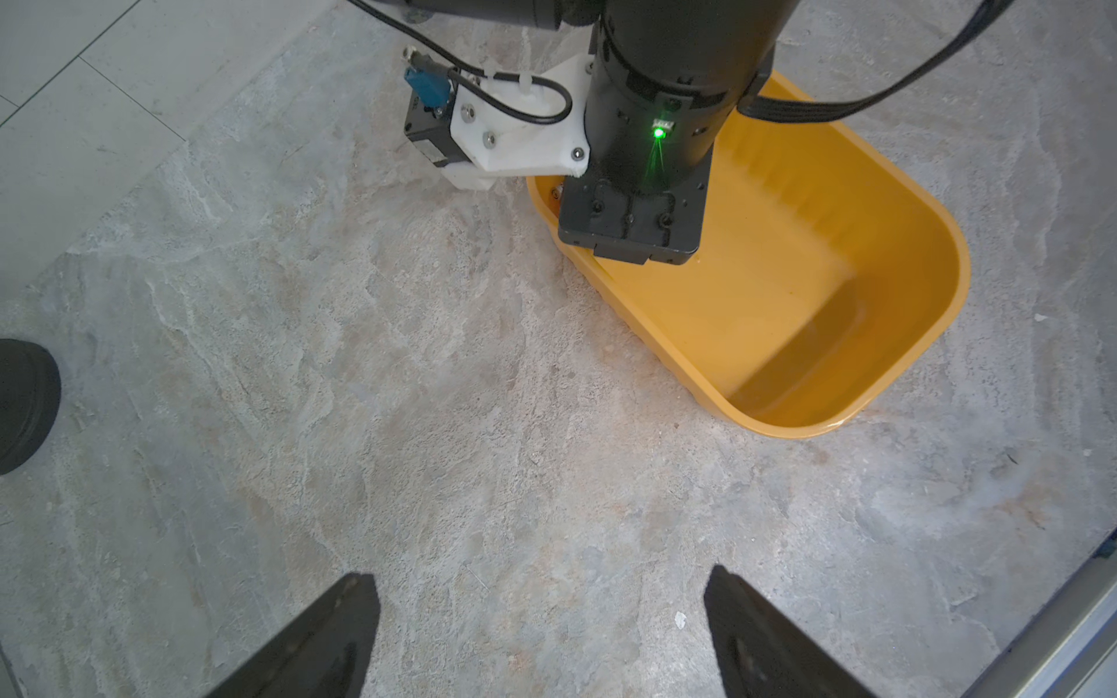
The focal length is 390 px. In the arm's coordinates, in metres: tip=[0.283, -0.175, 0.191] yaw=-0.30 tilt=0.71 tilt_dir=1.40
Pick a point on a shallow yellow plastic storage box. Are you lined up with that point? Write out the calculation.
Shallow yellow plastic storage box: pixel (820, 289)
Going straight down, the gripper lands at: (573, 503)
Gap right in the picture: about 0.176 m
Gap up in the picture: about 0.136 m
Picture right, in the arm's axes = (cos(yaw), sin(yaw)) = (cos(-0.30), sin(-0.30)) = (0.955, -0.296)
Picture up, in the arm's axes = (-sin(yaw), cos(yaw)) = (0.296, 0.955)
Move = gap right * picture right + gap up * picture up = 0.176 * (0.955, -0.296) + 0.136 * (0.296, 0.955) = (0.208, 0.078) m
Goal = tip + move = (0.283, -0.175) + (0.208, 0.078) = (0.491, -0.097) m
Distance to move = sqrt(0.208^2 + 0.078^2) = 0.222 m
Lined up (within 0.02 m)? 0.222 >= 0.02, so no
